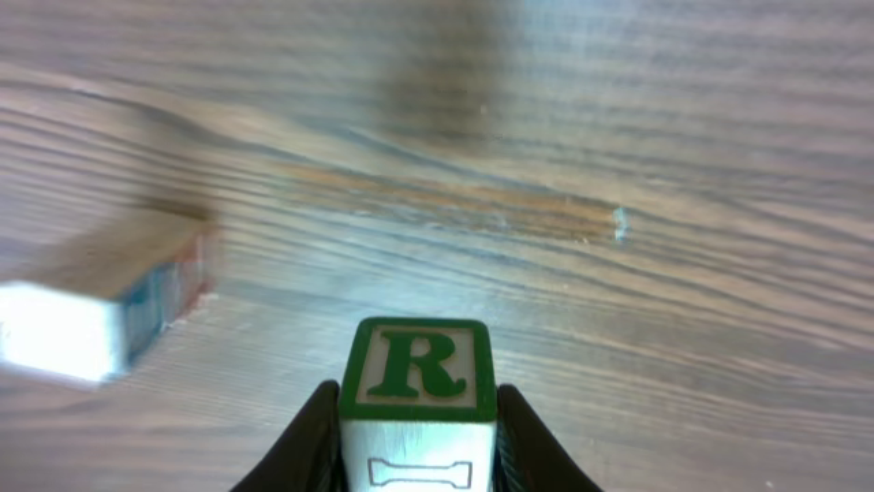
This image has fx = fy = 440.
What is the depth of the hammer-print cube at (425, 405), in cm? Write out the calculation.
Real size ≈ 2.8 cm
Edges: (340, 405), (495, 405)
Size in pixels = 495 − 340 = 155 px
Distance = focal length × real size / size in pixels = 440 × 2.8 / 155 = 7.9 cm
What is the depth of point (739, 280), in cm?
16.6
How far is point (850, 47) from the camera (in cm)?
12.8
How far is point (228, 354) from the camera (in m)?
0.201
